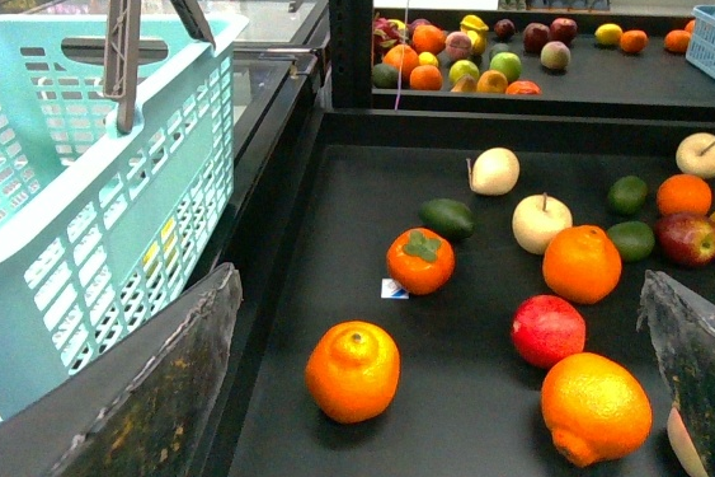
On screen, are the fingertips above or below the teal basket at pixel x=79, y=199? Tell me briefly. In the photo, the fingertips are below the teal basket at pixel x=79, y=199.
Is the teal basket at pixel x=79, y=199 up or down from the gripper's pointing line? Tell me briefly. It's down.
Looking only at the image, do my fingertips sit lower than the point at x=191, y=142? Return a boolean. True.
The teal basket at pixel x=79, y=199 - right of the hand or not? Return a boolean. false
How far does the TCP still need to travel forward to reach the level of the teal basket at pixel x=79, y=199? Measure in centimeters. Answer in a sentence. Depth-wise, along the approach, the teal basket at pixel x=79, y=199 lies in front of the fingers by 12cm.
